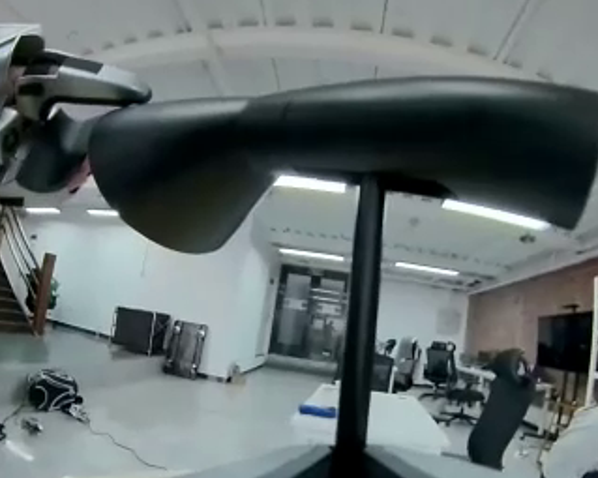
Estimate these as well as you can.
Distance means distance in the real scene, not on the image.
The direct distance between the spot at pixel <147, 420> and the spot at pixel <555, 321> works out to 4.76 meters.
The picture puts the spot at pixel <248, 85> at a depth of 2.31 meters.
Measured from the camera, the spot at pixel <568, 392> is 2.04 meters away.
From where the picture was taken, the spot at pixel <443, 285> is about 4.61 meters away.
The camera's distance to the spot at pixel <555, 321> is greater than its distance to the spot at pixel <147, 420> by 0.33 meters.
